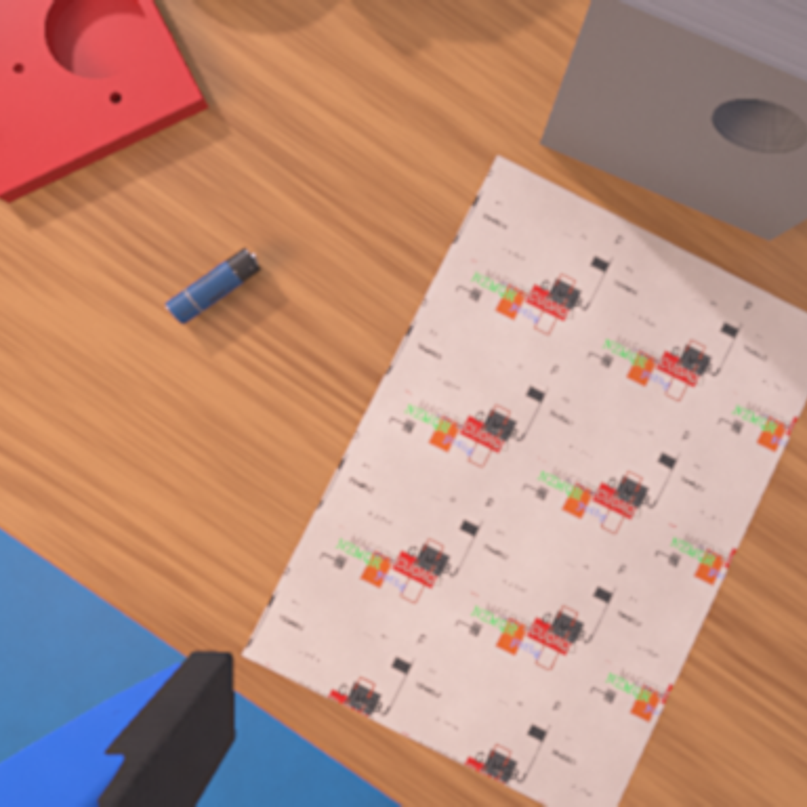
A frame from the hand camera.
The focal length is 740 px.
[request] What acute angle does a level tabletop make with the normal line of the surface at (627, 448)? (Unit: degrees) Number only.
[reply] 90
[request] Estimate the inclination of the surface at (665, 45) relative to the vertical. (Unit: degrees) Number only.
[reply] 0
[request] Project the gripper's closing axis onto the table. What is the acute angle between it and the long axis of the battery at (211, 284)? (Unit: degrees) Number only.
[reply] 37
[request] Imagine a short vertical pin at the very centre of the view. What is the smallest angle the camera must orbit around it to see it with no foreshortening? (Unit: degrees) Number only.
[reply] 86
